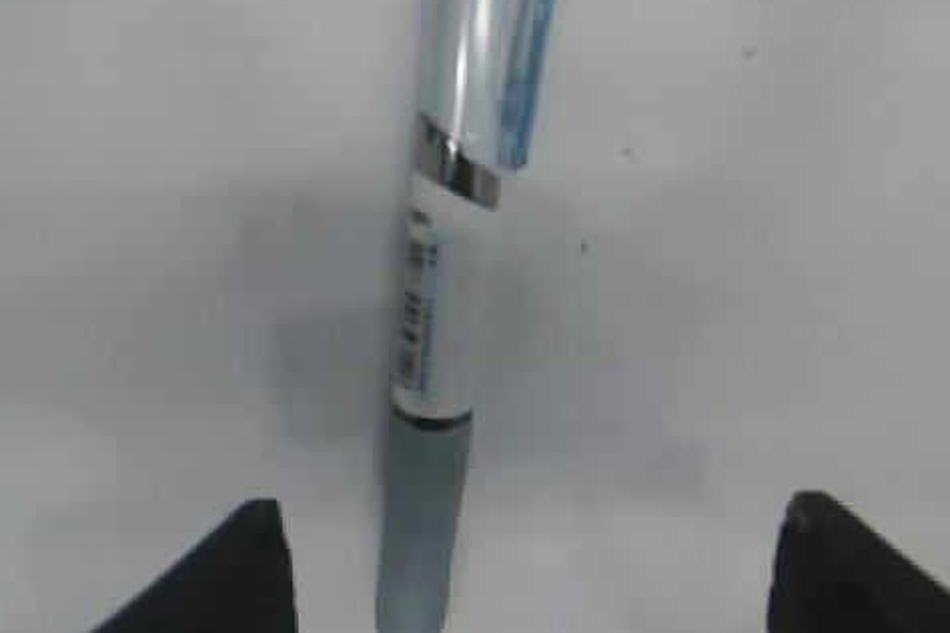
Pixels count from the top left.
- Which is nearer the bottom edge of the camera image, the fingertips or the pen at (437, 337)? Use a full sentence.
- The fingertips are closer to the bottom edge than the pen at (437, 337).
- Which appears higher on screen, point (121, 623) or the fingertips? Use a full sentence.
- In the image, the fingertips appear higher than point (121, 623).
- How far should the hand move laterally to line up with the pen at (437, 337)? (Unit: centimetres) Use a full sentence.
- Measured sideways from the fingers, the position of the pen at (437, 337) is 1.2 cm to the left.
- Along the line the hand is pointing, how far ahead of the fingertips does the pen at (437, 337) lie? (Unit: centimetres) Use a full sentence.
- To be level with the pen at (437, 337), the gripper must still advance 2.4 cm.
